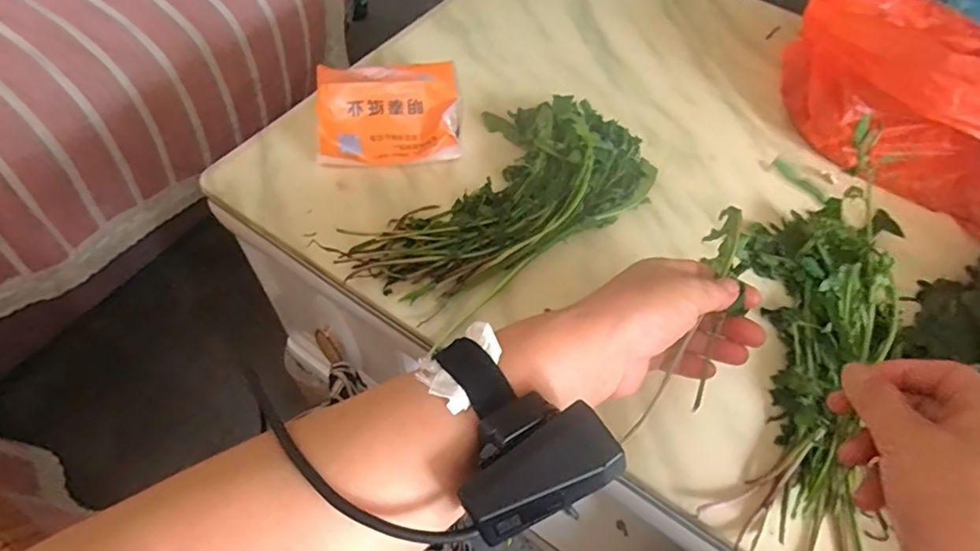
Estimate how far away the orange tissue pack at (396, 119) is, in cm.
49.9
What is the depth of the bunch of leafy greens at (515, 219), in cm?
46.5
